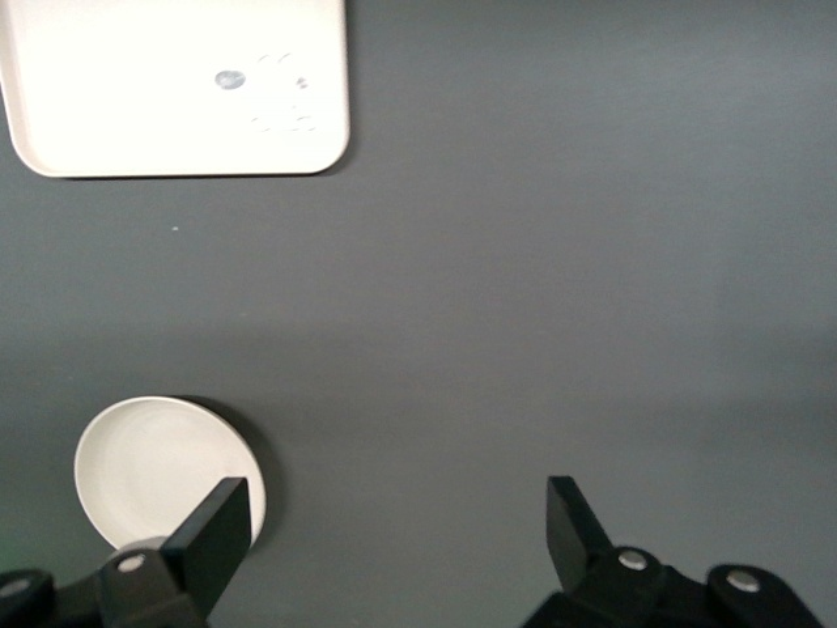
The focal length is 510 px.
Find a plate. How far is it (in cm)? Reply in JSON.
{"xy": [152, 454], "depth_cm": 52.5}
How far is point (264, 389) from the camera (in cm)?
50.1
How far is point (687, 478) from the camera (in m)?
0.485
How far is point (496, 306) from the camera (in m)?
0.462
